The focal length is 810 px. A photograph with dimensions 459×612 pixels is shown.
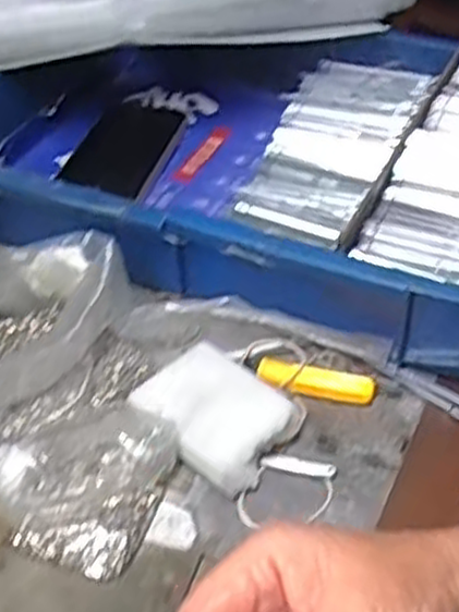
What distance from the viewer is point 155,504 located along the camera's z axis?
42.0cm

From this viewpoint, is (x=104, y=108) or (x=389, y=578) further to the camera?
(x=104, y=108)

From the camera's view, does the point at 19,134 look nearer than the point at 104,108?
Yes

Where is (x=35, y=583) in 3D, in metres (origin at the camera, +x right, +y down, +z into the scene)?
(-0.097, 0.138, 0.393)

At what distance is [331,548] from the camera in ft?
0.87

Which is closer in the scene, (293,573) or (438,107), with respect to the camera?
(293,573)

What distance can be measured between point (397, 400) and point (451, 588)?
0.681ft

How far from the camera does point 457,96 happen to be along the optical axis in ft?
1.88

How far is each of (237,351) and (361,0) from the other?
296 mm

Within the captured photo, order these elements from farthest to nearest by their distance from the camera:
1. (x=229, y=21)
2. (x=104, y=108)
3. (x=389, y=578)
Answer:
(x=104, y=108) → (x=229, y=21) → (x=389, y=578)

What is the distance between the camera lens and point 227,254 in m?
0.47

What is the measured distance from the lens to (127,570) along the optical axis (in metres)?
0.39

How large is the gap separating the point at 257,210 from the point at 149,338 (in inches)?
5.07

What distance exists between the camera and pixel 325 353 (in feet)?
1.62

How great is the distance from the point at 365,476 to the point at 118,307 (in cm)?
17.8

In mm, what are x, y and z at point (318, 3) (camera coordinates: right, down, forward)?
(65, -218, 609)

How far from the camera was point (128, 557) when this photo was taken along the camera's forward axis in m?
0.40

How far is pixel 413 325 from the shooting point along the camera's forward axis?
1.568 feet

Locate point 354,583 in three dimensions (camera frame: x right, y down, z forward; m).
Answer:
(0.041, 0.090, 0.254)

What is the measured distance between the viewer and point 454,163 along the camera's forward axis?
0.53 metres

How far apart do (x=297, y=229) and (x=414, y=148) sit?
98 millimetres

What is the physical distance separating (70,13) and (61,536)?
37.7 centimetres

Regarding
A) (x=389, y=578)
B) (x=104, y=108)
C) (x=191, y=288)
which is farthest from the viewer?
(x=104, y=108)
